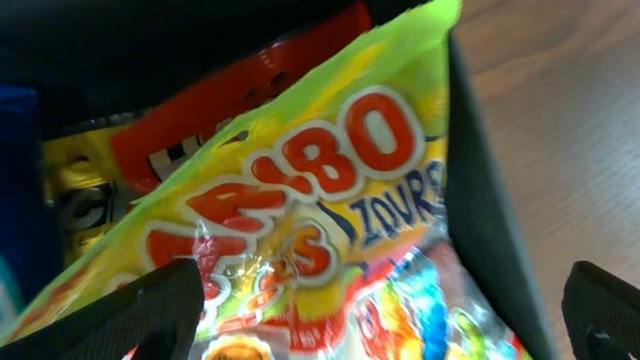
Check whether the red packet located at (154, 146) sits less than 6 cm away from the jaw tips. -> no
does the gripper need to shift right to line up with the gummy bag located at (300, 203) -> no
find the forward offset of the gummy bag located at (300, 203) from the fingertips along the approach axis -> approximately 22 mm
